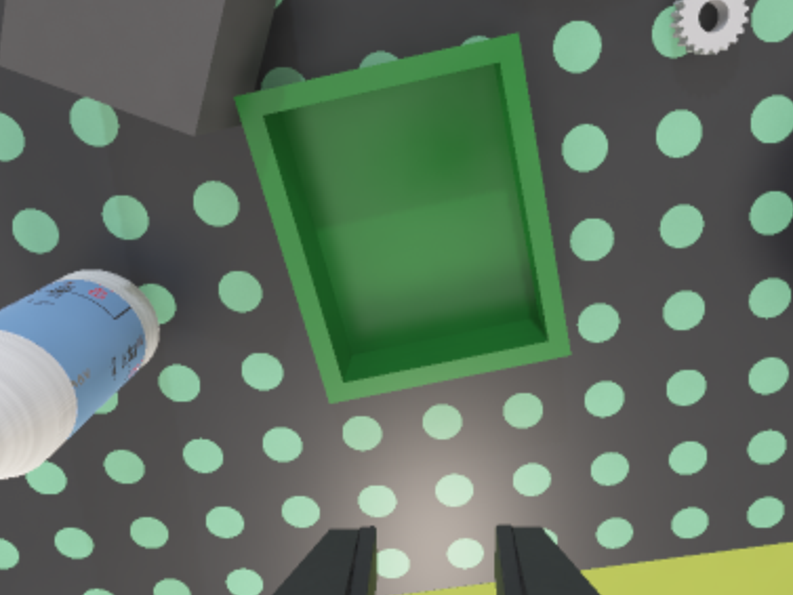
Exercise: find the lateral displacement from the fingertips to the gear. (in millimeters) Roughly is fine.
Maybe 110 millimeters to the right.
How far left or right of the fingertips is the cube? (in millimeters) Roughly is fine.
Should be 87 millimeters to the left.
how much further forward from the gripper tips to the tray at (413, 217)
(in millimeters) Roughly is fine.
200 millimeters from the fingertips.
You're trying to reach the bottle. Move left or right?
Left, no doubt.
